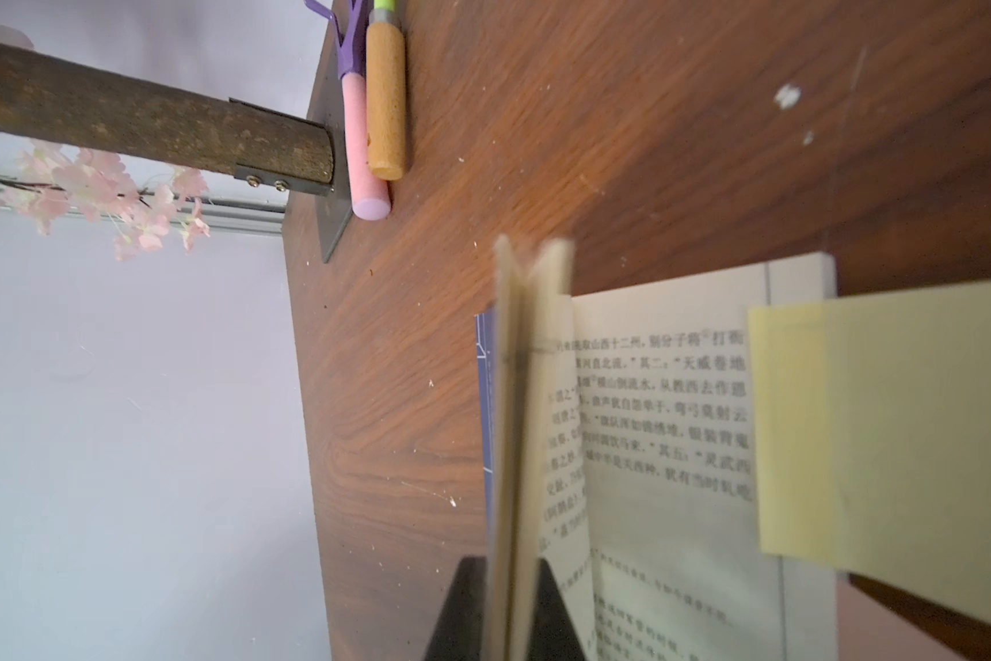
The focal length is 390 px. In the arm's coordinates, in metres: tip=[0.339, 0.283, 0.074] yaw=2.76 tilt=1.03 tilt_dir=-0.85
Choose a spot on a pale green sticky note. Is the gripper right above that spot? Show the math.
Pale green sticky note: pixel (888, 441)
Going straight down, the gripper lands at: (628, 506)
Error right in the image ~ 0.058 m
Error up in the image ~ 0.034 m
Image right, in the arm's axes = (cos(yaw), sin(yaw)) = (cos(2.76), sin(2.76)) = (-0.928, 0.372)
Image up, in the arm's axes = (-sin(yaw), cos(yaw)) = (-0.372, -0.928)
Move = error right * image right + error up * image up = 0.058 * (-0.928, 0.372) + 0.034 * (-0.372, -0.928) = (-0.066, -0.010) m
New position = tip + move = (0.339, 0.283) + (-0.066, -0.010) = (0.273, 0.273) m
Length of the move = sqrt((-0.066)**2 + (-0.010)**2) = 0.067 m
Lined up (within 0.02 m)? 0.067 >= 0.02, so no
